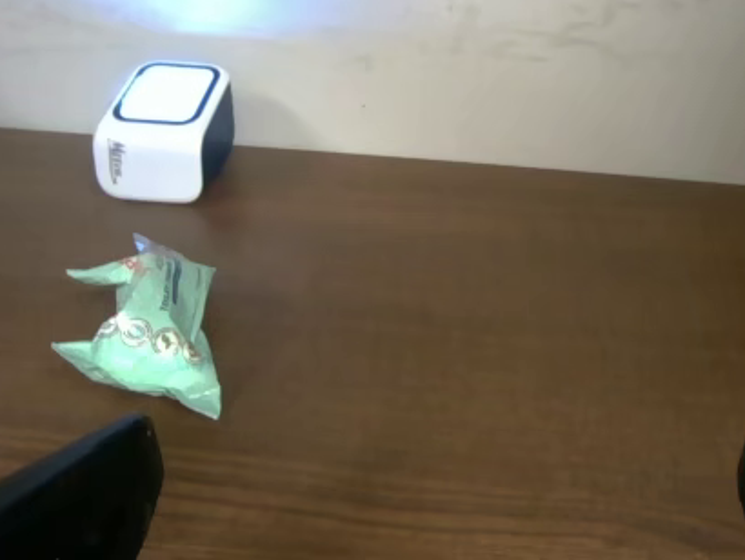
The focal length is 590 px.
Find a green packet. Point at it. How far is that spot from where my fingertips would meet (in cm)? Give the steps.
Where the fingertips would meet: pixel (445, 447), depth ~ 9.5 cm
Green packet: pixel (144, 357), depth ~ 29.7 cm
Ahead = object depth - fingertip depth = 29.7 - 9.5 = 20.2 cm
Right of the fingertips ~ -15.3 cm
Down from the fingertips ~ 2.9 cm
Total distance = sqrt(ahead**2 + right**2 + down**2) = sqrt(20.2**2 + (-15.3)**2 + 2.9**2) = 25.5 cm
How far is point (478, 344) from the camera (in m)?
0.376
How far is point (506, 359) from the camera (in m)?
0.366
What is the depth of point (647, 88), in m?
0.585
